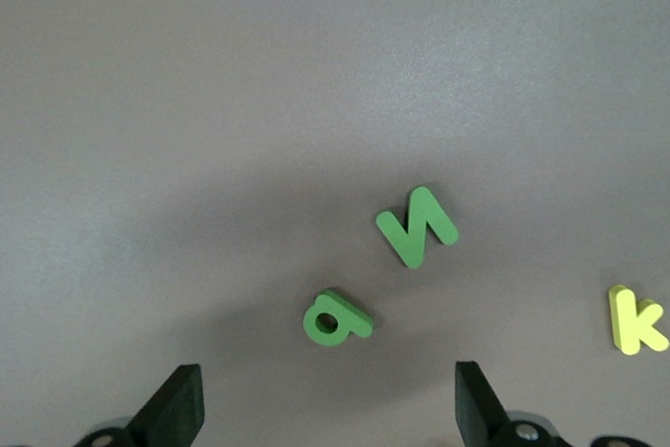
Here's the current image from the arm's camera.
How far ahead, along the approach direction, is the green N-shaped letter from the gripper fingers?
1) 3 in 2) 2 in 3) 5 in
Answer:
2
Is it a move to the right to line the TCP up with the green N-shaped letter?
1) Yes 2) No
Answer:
1
